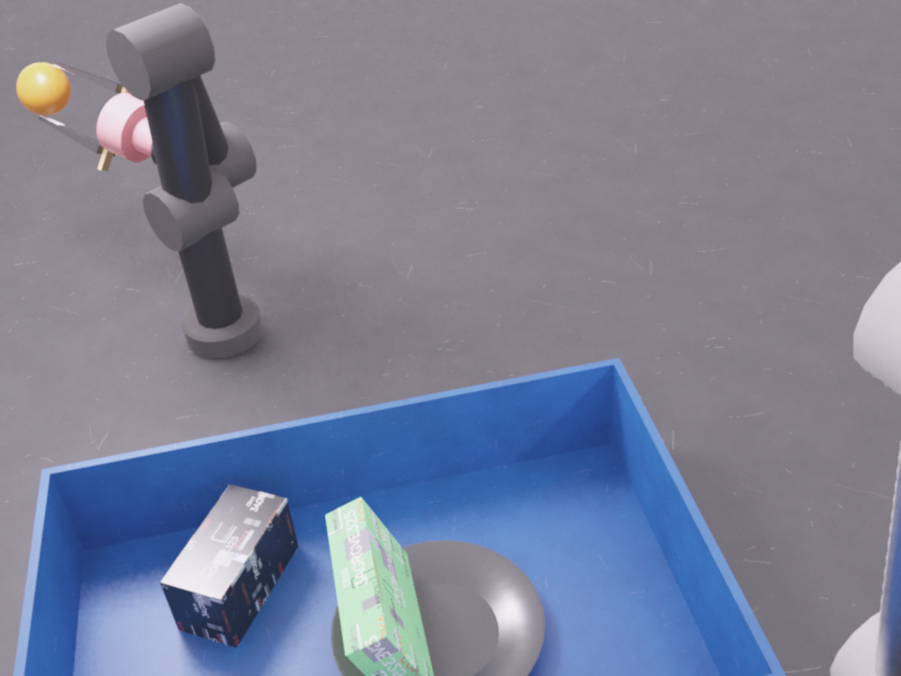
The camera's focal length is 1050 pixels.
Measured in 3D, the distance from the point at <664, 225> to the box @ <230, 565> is 828 millimeters.
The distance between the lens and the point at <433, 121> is 1821 millimeters.
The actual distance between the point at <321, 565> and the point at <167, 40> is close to 565 millimeters.
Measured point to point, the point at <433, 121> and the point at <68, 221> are 623 millimeters apart.
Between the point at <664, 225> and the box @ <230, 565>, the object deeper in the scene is the point at <664, 225>.
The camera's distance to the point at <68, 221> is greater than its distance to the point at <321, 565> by 572 millimeters.
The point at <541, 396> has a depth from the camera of 1118 millimeters.
